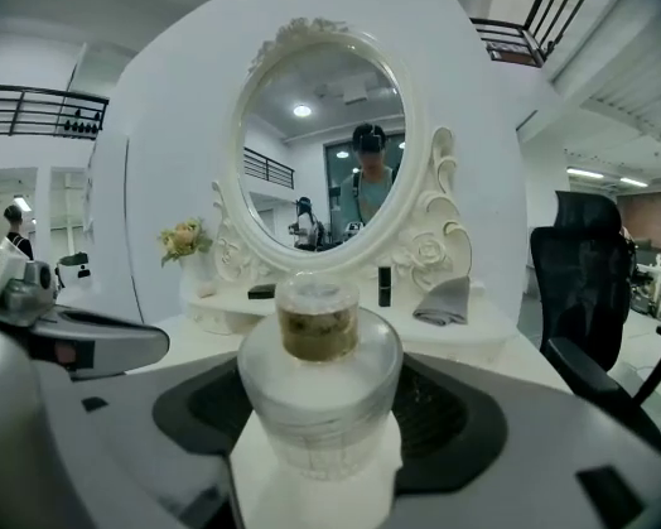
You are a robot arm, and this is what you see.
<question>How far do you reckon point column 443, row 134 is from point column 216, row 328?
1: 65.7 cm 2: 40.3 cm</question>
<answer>1</answer>
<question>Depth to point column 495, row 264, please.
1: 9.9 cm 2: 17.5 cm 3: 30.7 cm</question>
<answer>3</answer>
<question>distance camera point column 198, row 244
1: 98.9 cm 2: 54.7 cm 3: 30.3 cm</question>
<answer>2</answer>
